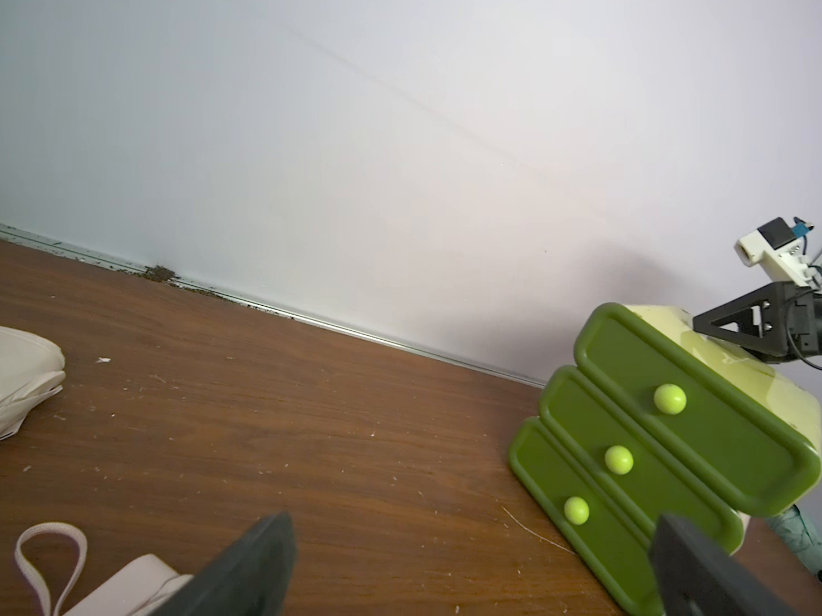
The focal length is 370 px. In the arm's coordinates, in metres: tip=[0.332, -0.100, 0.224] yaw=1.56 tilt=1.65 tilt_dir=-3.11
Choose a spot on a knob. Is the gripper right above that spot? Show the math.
Knob: pixel (618, 459)
Spot straight below the gripper: below the image
Gap right in the image ~ 0.198 m
Gap up in the image ~ 0.203 m
Image right, in the arm's axes = (cos(yaw), sin(yaw)) = (cos(1.56), sin(1.56)) = (0.011, 1.000)
Image up, in the arm's axes = (-sin(yaw), cos(yaw)) = (-1.000, 0.011)
Move = gap right * image right + gap up * image up = 0.198 * (0.011, 1.000) + 0.203 * (-1.000, 0.011) = (-0.201, 0.200) m
New position = tip + move = (0.332, -0.100) + (-0.201, 0.200) = (0.131, 0.100) m
Distance to move = sqrt((-0.201)**2 + 0.200**2) = 0.284 m
Lined up (within 0.02 m)? 0.284 >= 0.02, so no
